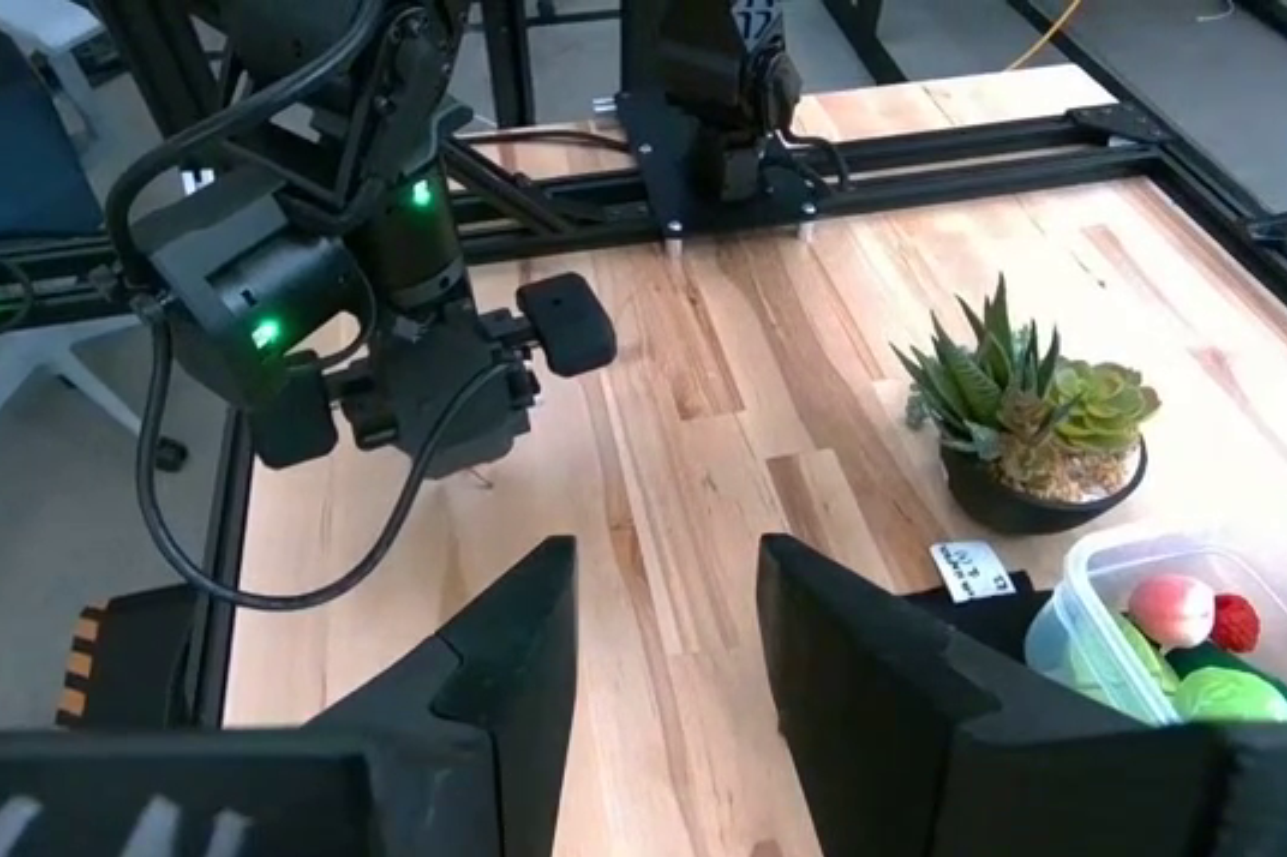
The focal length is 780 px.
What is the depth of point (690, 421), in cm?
50.3
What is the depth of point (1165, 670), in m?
0.34
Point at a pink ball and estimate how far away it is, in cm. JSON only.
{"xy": [1172, 598], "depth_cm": 35.5}
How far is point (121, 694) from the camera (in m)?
1.22
